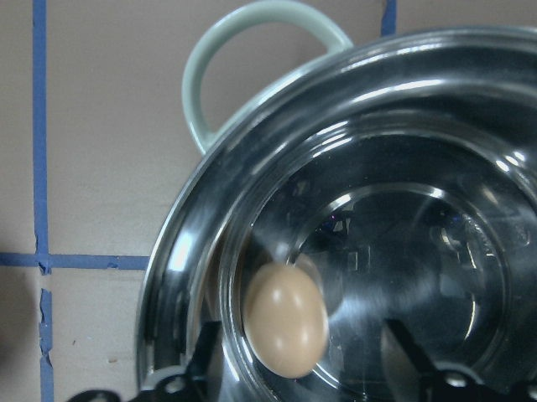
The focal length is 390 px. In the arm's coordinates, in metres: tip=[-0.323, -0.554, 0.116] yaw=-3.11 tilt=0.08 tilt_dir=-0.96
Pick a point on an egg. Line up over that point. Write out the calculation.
Egg: pixel (284, 311)
Spot straight below the gripper: (298, 315)
Offset right in the picture ≈ -0.008 m
Offset up in the picture ≈ 0.001 m
Picture right, in the arm's axes = (cos(yaw), sin(yaw)) = (cos(-3.11), sin(-3.11)) = (-1.000, -0.032)
Picture up, in the arm's axes = (-sin(yaw), cos(yaw)) = (0.032, -1.000)
Move = offset right × picture right + offset up × picture up = -0.008 × (-1.000, -0.032) + 0.001 × (0.032, -1.000) = (0.008, -0.001) m
New position = tip + move = (-0.323, -0.554) + (0.008, -0.001) = (-0.315, -0.555) m
Distance to move = √(0.008² + (-0.001)²) = 0.008 m
Lined up before the move (within 0.02 m)? 0.008 < 0.02, so yes
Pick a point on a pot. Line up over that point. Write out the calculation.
Pot: pixel (381, 165)
Spot straight below the gripper: (298, 315)
Offset right in the picture ≈ 0.045 m
Offset up in the picture ≈ 0.076 m
Picture right, in the arm's axes = (cos(yaw), sin(yaw)) = (cos(-3.11), sin(-3.11)) = (-1.000, -0.032)
Picture up, in the arm's axes = (-sin(yaw), cos(yaw)) = (0.032, -1.000)
Move = offset right × picture right + offset up × picture up = 0.045 × (-1.000, -0.032) + 0.076 × (0.032, -1.000) = (-0.043, -0.077) m
New position = tip + move = (-0.323, -0.554) + (-0.043, -0.077) = (-0.366, -0.631) m
Distance to move = √((-0.043)² + (-0.077)²) = 0.088 m
Lined up before the move (within 0.02 m)? 0.088 ≥ 0.02, so no
